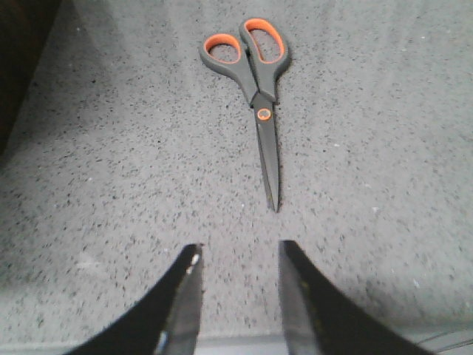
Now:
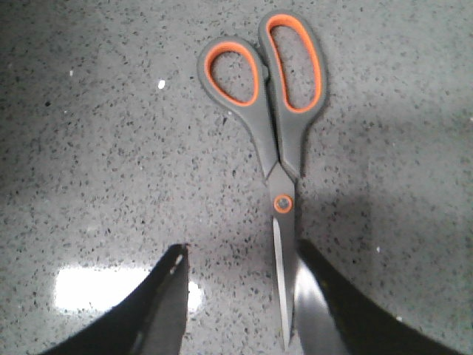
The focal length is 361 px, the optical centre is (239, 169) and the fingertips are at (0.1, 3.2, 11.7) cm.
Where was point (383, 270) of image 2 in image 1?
[348, 154]
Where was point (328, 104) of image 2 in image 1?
[291, 64]
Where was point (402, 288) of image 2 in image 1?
[366, 164]
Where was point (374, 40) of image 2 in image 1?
[318, 30]
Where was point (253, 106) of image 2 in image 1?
[238, 62]
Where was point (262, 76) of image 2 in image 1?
[243, 48]
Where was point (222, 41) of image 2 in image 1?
[215, 35]
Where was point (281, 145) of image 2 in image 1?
[260, 82]
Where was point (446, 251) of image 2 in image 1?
[395, 137]
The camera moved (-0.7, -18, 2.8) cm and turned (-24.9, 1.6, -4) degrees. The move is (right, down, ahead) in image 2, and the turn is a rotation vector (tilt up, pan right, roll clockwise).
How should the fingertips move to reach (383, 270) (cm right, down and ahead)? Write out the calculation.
In image 1: (348, 154)
Lens distortion: small
Corrected for the turn = (348, 154) rotated by (24.9, -1.6, 4) degrees = (356, -7)
Disparity in y = -7 − 270 = -277 px
Pixels from centre = -7 − 169 = -176 px
Depth = (focal length × move down − pixels from centre × move ahead) / disparity = (361 × (-18) − (-176) × 2.8) / (-277) = (-6498 − (-492.8)) / (-277) = -6005.2 / (-277) = 21.7 cm
Right of the camera = (x − centre x) × depth / focal length = (383 − 239) × 21.7 / 361 = 8.7 cm
Down from the camera = (y − centre y) × depth / focal length = (270 − 169) × 21.7 / 361 = 6.1 cm
Offset = (right, down, depth) − fingertips = (8.7, 6.1, 21.7) − (0.1, 3.2, 11.7) = (8.6, 2.9, 10.0) cm
Between the fingers? no
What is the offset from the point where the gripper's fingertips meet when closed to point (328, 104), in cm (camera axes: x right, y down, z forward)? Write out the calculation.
In image 1: (291, 64)
Lens distortion: small
Corrected for the turn = (291, 64) rotated by (24.9, -1.6, 4) degrees = (309, -140)
Disparity in y = -140 − 104 = -244 px
Pixels from centre = -140 − 169 = -309 px
Depth = (focal length × move down − pixels from centre × move ahead) / disparity = (361 × (-18) − (-309) × 2.8) / (-244) = (-6498 − (-865.2)) / (-244) = -5632.8 / (-244) = 23.1 cm
Right of the camera = (x − centre x) × depth / focal length = (328 − 239) × 23.1 / 361 = 5.7 cm
Down from the camera = (y − centre y) × depth / focal length = (104 − 169) × 23.1 / 361 = -4.2 cm
Offset = (right, down, depth) − fingertips = (5.7, -4.2, 23.1) − (0.1, 3.2, 11.7) = (5.6, -7.4, 11.4) cm
Between the fingers? no
